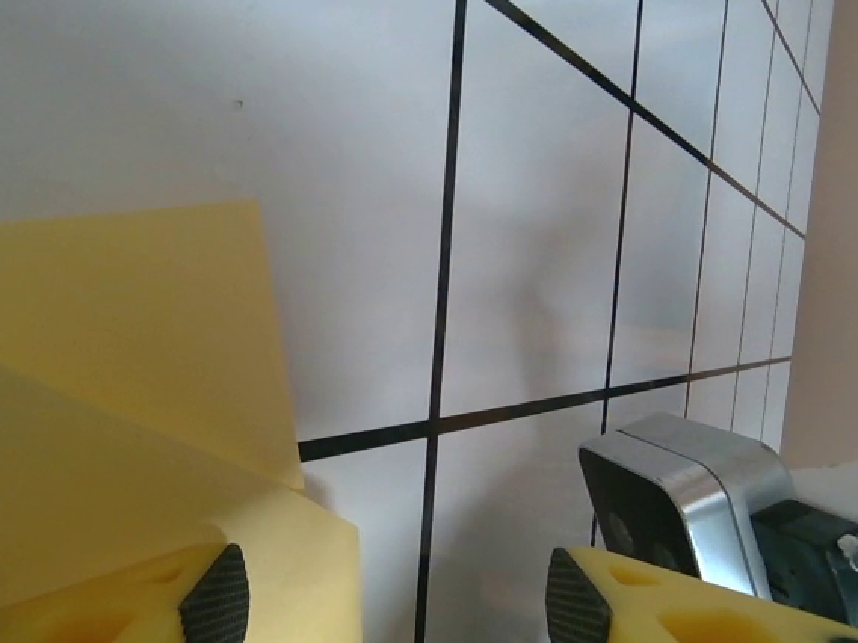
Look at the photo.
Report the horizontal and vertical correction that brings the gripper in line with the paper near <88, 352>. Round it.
Lining the jaws up with the paper near <88, 352> requires a translation of 0.04 m left and 0.04 m up.

